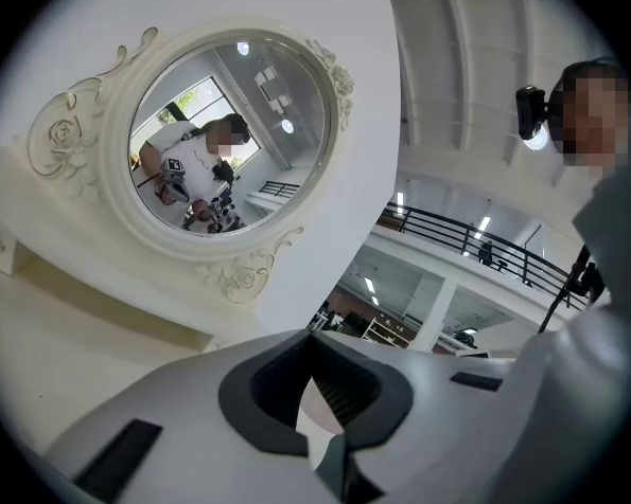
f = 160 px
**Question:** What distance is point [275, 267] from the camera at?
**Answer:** Looks like 49.7 centimeters.

